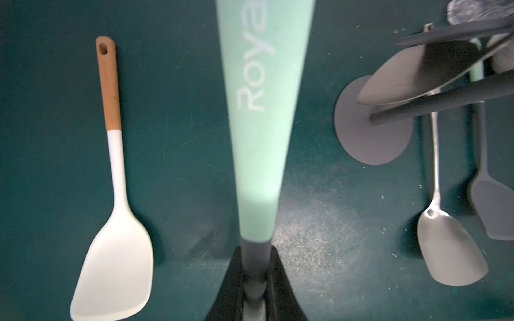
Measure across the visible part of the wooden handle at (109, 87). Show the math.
Real size ≈ 12.3 cm
Opposite edges: (104, 36), (114, 129)
Size in pixels = √((114 - 104)² + (129 - 36)²) = 94 px
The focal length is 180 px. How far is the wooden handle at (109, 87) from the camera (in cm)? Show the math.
Distance from the camera = focal length × real size / size in pixels = 180 × 12.3 / 94 = 23.6 cm
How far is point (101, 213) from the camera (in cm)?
26.0
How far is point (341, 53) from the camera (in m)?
0.30
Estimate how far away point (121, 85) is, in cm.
26.5
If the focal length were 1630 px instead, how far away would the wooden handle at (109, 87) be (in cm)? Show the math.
Distance from the camera = focal length × real size / size in pixels = 1630 × 12.3 / 94 = 213.3 cm
